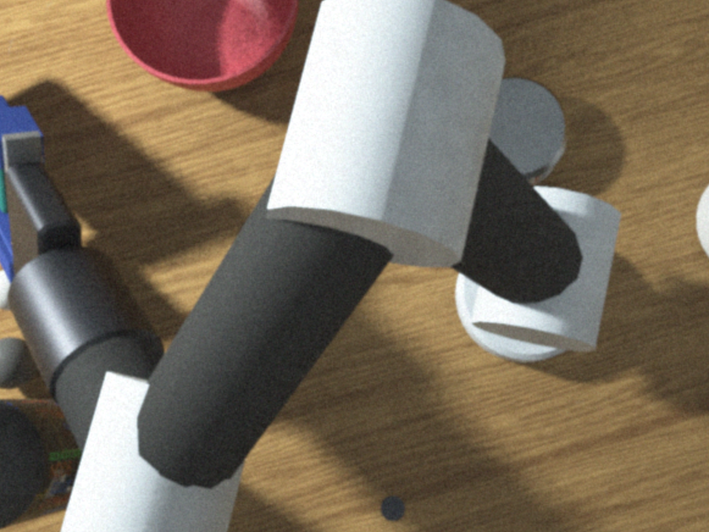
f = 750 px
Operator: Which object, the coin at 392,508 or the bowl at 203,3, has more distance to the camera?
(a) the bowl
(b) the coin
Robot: (a) the bowl
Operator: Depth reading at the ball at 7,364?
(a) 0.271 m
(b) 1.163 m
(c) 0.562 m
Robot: (c) 0.562 m
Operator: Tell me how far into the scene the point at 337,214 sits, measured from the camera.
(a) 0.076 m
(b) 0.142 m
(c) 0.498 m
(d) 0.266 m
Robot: (d) 0.266 m
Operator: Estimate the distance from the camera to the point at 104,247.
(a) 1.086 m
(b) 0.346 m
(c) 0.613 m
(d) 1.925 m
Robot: (c) 0.613 m
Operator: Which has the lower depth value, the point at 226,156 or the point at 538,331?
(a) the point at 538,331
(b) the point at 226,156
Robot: (a) the point at 538,331
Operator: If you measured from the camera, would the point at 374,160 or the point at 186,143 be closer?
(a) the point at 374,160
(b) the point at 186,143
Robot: (a) the point at 374,160
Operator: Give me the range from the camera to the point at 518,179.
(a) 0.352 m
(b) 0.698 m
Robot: (a) 0.352 m
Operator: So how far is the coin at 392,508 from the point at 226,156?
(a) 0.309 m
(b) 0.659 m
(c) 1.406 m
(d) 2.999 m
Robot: (a) 0.309 m
